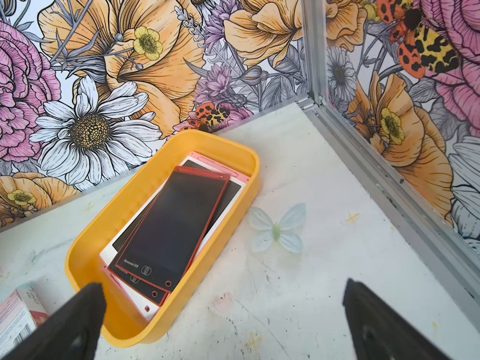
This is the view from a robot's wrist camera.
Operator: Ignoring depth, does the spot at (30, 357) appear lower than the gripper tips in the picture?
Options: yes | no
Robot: yes
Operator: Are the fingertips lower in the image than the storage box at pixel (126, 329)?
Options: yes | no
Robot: no
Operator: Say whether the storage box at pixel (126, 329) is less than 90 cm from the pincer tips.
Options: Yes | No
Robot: Yes
